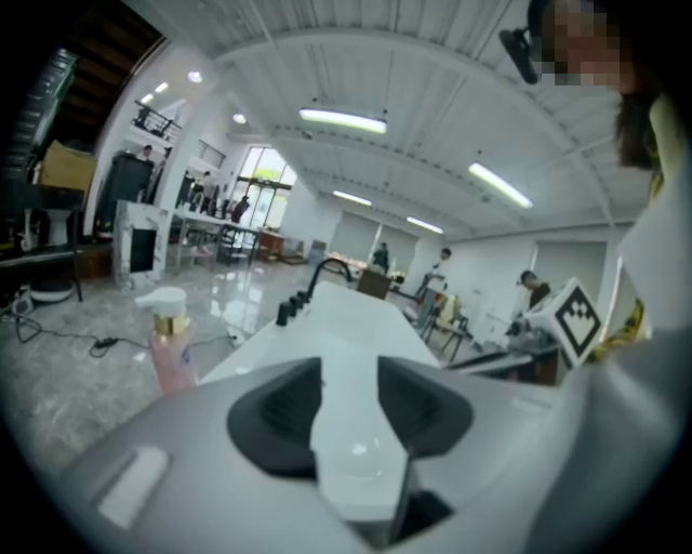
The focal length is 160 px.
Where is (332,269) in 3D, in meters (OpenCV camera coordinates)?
(-0.558, -0.316, 6.149)

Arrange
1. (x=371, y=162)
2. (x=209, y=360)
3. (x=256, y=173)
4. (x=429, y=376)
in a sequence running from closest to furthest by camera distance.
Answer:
(x=429, y=376), (x=209, y=360), (x=371, y=162), (x=256, y=173)

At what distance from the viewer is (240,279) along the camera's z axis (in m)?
2.283

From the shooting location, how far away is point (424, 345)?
2.670 feet

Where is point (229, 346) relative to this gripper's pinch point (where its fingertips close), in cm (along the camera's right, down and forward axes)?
(-88.1, 45.7, 89.9)

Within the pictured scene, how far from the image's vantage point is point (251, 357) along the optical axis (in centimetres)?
36.0

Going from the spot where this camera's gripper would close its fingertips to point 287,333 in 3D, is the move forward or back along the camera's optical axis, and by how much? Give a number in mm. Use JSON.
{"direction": "forward", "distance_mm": 433}

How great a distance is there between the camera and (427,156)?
2142 millimetres

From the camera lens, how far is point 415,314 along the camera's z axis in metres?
3.063

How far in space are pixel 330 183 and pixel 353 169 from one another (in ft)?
3.155

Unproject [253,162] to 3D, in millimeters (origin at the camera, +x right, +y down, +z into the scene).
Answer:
(-3202, -3957, 4447)

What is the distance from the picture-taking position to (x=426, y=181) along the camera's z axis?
2.878m

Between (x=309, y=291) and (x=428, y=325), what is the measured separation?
2.029m

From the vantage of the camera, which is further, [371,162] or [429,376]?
[371,162]

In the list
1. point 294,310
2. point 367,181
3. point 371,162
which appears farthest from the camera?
point 367,181

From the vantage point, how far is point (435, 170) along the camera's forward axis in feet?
7.589

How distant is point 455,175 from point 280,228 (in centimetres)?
475.2

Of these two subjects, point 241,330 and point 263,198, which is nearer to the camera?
point 241,330

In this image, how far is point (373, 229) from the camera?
15.812 ft

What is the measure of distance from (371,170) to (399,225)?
6.505ft

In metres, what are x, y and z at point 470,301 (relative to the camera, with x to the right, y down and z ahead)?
(3.177, 0.593, 3.593)

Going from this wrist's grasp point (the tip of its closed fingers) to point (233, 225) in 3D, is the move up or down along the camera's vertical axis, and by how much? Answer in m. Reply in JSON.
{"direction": "up", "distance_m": 0.949}

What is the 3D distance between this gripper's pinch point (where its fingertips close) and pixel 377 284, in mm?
2281

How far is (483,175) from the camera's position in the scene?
1575 mm

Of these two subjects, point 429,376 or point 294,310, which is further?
point 294,310

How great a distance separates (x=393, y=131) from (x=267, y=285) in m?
3.110

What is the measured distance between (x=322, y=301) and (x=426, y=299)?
261.6 centimetres
